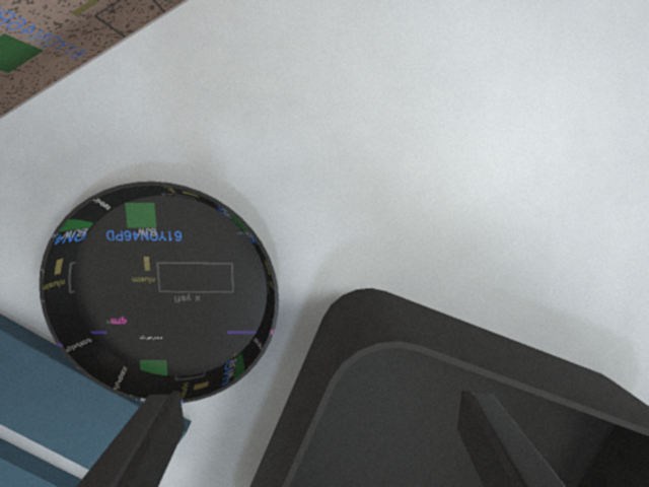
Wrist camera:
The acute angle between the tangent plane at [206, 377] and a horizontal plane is 62°.
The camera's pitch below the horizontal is 78°.
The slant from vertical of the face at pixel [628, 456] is 0°.
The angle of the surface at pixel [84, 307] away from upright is 89°.
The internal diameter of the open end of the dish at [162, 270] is 119 millimeters.
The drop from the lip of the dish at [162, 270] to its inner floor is 15 millimeters.
